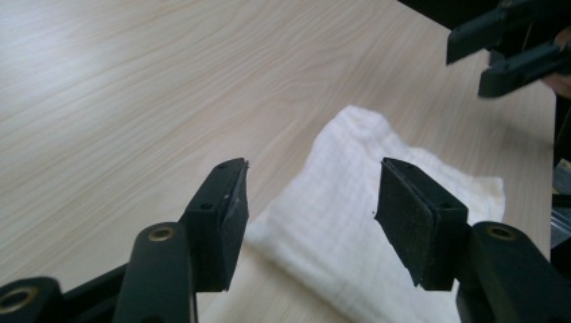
(1) What's the depth of the point at (445, 170) in this frame in centimetres?
Solution: Looks like 25.5 centimetres.
(2) distance the point at (445, 170) and the point at (323, 125)
Use centimetres.
Solution: Estimated: 11.3 centimetres.
(3) Assess if the point at (271, 246) is at a larger distance from the camera than the point at (323, 125). True or false?
Solution: False
(4) Please tell me whether the point at (291, 242) or the point at (454, 189) is farther from the camera.
Solution: I think the point at (454, 189).
